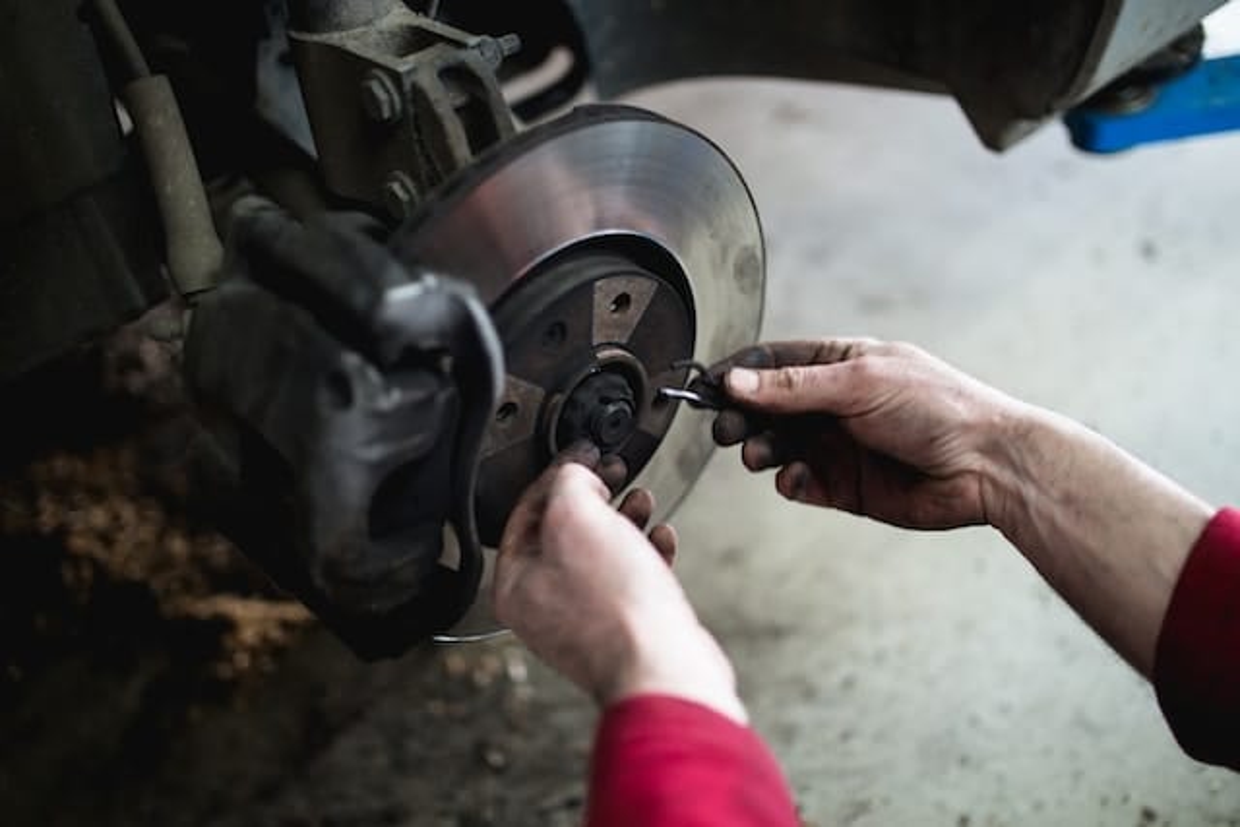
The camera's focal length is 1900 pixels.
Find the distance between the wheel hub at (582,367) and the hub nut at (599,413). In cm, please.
2.4 centimeters or so.
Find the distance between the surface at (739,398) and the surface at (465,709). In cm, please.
39.7 centimeters or so.
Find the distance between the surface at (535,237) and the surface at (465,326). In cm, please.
9.2 centimeters or so.
